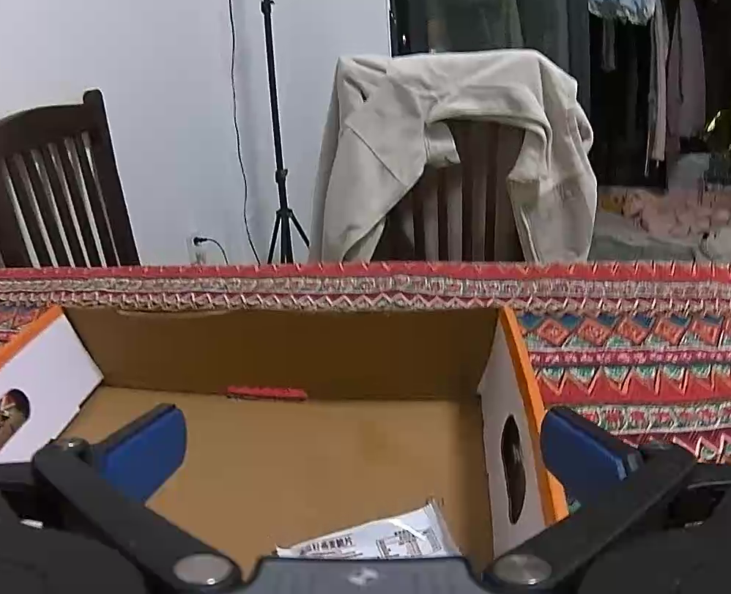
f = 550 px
I need the depth offset of the open orange-edged cardboard box near <290, 346> relative to the spot at pixel <113, 535>, please. Answer in millimetres.
Answer: 299 mm
What's the distance to the patterned red tablecloth near <730, 352> from the camera position? Answer in millimetres.
Answer: 377 mm
How distant is the open orange-edged cardboard box near <290, 346> from the patterned red tablecloth near <730, 352>? Answer in millimetres.
Answer: 354 mm
The spot at pixel <205, 236> and the spot at pixel <113, 535>: distance? Answer in millimetres.
Answer: 1605 mm
Nearer to camera: the spot at pixel <507, 65>, or the spot at pixel <501, 280>?
Answer: the spot at pixel <501, 280>
Distance of the spot at pixel <54, 402> from the lens? Answer in millimetres.
Answer: 338 mm
Guess how far the spot at pixel <123, 301> is from the lens. Answer in millimetres.
Answer: 544 mm
